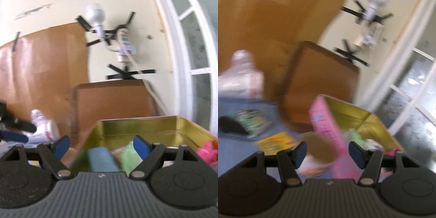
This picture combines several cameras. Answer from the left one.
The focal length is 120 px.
[request] Estimate the true distance between the blue roll seen at (101, 161) and the gold-lined pink tin seen at (154, 123). (in inches)
[reply] 11 inches
[request] How much farther off is pixel (90, 130) than pixel (149, 148)? (in inches)
[reply] 10 inches
[request] Judge whether pixel (119, 179) lies more than 5 inches away from the camera. Answer yes or no.
[reply] no
[request] I'm trying to figure out if the blue roll seen at (101, 161) or pixel (66, 105) is closer to the camera. Which?
[reply] the blue roll seen at (101, 161)
[request] The gold-lined pink tin seen at (154, 123) is how far from the camera? (in inches)
[reply] 17 inches
[request] depth from camera for pixel (77, 70)
(in inches)
[reply] 21 inches
[request] what's the real distance pixel (66, 105) to pixel (90, 130)
(in inches)
[reply] 11 inches
[request] Between pixel (160, 89) and pixel (149, 148), how far is it? (in inches)
[reply] 21 inches
